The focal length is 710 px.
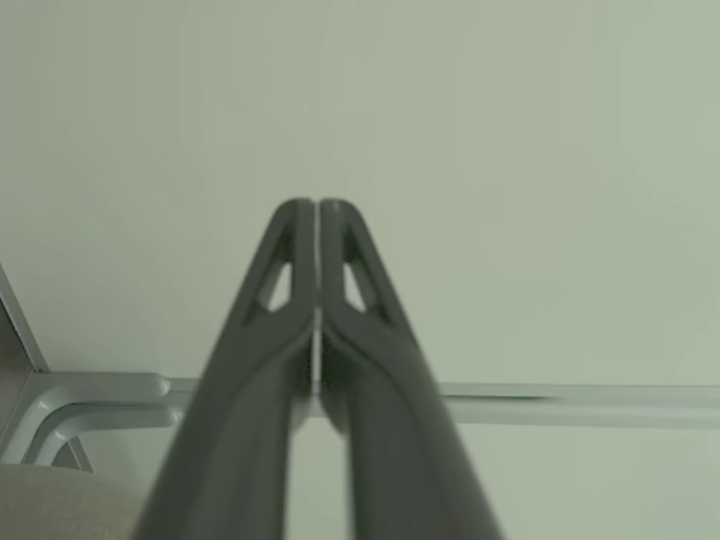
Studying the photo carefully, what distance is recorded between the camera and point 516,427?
941mm

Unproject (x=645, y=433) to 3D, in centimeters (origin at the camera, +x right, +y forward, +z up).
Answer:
(35.6, 94.0, -20.0)

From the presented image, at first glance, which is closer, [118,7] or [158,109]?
[118,7]

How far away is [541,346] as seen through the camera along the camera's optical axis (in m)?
0.859

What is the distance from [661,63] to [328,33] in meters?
0.281

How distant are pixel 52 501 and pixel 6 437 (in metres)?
0.268

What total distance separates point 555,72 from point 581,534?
0.776 metres

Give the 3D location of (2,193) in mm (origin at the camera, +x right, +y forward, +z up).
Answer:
(-377, 707, 80)

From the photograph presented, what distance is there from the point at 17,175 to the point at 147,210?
0.137 metres

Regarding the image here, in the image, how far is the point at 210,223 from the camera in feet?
2.408

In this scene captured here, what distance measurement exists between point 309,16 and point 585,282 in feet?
1.371

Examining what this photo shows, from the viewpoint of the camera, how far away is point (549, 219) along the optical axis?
720mm

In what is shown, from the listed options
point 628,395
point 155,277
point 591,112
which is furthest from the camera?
point 628,395

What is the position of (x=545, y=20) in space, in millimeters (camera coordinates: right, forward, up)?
(153, 570, 205)

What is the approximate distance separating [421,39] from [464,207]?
0.191 metres

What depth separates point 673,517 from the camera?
3.538 feet

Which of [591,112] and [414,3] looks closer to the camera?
[414,3]

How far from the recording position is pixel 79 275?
31.05 inches

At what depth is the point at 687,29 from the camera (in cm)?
57.3

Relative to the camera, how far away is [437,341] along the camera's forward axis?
855 mm

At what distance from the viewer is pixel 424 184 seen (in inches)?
27.34

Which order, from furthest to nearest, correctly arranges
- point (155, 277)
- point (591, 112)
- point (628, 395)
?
1. point (628, 395)
2. point (155, 277)
3. point (591, 112)

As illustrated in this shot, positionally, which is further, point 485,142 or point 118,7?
point 485,142
